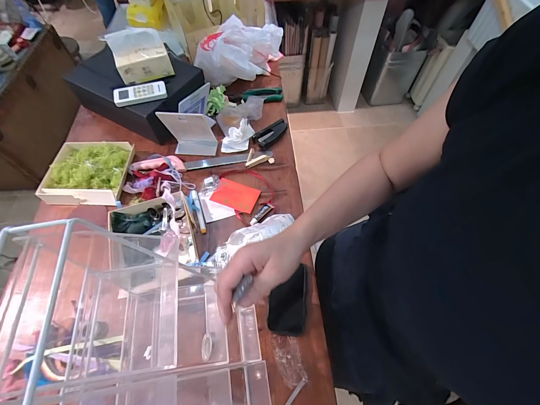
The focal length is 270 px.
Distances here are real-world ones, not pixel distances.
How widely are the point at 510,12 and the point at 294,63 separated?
3.477 ft

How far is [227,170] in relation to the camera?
76.5 centimetres

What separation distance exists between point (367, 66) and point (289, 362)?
182.3cm

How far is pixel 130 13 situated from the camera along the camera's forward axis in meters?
1.062

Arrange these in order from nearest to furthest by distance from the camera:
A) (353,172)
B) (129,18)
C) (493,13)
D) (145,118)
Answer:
(353,172) → (145,118) → (129,18) → (493,13)

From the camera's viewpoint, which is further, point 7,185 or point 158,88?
point 7,185

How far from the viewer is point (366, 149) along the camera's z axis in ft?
6.374

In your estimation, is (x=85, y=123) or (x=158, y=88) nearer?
(x=158, y=88)

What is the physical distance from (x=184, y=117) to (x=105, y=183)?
0.879 ft

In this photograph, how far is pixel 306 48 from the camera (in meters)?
1.688

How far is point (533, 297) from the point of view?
191 mm

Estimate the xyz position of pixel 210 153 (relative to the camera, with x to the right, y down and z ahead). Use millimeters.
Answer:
(-186, -155, 844)

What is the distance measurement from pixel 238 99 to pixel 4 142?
1391mm

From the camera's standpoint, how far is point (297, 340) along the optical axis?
1.784 feet

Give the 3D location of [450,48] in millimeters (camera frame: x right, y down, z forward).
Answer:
(1085, -921, 1609)

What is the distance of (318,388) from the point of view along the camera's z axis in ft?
1.664

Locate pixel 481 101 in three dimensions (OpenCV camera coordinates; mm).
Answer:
(192, -91, 244)

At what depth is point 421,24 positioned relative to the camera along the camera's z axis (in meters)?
1.685

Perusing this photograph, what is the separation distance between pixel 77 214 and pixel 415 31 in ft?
6.769

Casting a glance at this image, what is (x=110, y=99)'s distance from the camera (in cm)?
75.4

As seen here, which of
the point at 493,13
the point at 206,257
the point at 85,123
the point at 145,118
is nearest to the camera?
the point at 206,257

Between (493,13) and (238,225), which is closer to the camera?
(238,225)

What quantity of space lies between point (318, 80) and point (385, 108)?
1.855 feet
